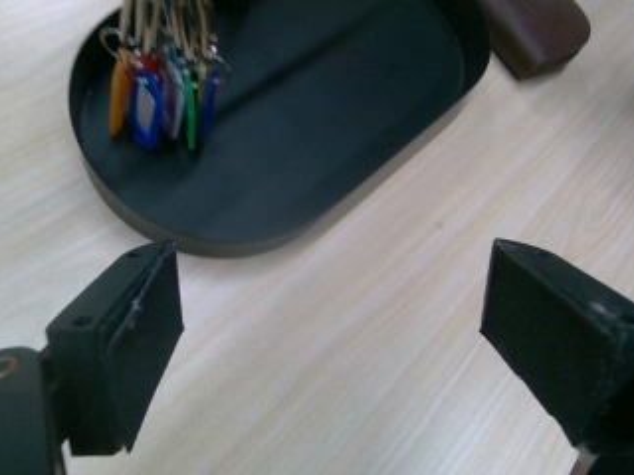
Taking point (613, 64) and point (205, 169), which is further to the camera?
point (613, 64)

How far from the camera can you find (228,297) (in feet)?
0.723

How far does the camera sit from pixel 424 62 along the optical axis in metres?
0.323

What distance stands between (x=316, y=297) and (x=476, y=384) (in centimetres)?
10.7

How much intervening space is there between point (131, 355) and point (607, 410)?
7.8 cm

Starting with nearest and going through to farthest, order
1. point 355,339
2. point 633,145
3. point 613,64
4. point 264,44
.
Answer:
point 355,339 < point 264,44 < point 633,145 < point 613,64

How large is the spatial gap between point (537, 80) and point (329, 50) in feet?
0.606

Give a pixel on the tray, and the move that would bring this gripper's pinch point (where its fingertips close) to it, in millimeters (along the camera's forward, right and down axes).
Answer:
(367, 129), offset (171, 30, -78)

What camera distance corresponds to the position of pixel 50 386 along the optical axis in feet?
0.206

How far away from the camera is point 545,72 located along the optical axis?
361mm

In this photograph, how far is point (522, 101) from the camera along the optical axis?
0.346m

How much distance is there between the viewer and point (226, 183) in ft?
0.789

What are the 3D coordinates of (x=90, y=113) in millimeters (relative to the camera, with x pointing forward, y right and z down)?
(224, -122, -67)

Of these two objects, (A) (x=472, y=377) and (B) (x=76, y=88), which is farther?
(A) (x=472, y=377)

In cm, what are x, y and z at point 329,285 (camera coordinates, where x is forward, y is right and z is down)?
(24.2, 0.7, 2.7)

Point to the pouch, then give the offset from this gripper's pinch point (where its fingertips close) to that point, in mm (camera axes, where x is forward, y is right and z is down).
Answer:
(533, 30), offset (221, 162, -165)

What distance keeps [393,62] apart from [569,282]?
0.878 ft

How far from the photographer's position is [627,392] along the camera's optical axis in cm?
6.9

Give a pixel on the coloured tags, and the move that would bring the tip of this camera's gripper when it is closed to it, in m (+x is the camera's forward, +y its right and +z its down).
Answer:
[161,94], offset (0.090, -0.078, -0.077)

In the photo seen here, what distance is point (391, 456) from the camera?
22.3 centimetres
